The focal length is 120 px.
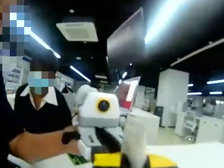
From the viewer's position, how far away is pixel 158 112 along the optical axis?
4.74 metres

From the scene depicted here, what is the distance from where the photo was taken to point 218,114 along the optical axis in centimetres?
369.2

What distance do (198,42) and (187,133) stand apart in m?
2.71

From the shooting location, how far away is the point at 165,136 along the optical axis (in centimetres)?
320.4

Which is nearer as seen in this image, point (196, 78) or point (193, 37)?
point (193, 37)

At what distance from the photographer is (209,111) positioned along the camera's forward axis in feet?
13.56

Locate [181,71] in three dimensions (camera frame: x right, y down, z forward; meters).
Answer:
(3.085, -0.685, 4.844)

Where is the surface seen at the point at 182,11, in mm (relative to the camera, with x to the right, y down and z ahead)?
(1253, -1489, 1752)

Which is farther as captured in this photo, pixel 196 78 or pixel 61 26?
pixel 196 78

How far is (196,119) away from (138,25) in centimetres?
312.9

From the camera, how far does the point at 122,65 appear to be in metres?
0.95

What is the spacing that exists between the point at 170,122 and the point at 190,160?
15.271 feet

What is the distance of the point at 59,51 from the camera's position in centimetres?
464.9

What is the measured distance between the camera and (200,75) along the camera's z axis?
15.151 ft

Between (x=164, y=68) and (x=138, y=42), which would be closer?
(x=138, y=42)

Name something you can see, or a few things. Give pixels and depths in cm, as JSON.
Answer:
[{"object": "tube", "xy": [132, 167], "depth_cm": 9.3}]

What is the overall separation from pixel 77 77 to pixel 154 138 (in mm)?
5398

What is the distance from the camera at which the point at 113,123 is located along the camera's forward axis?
9.03 inches
